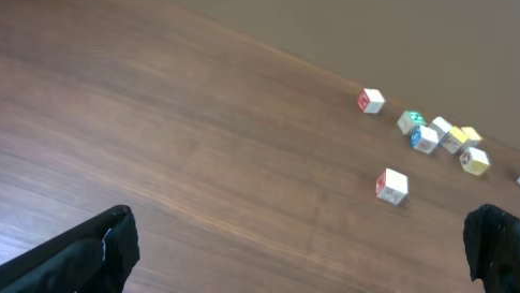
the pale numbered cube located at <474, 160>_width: 4.4 cm
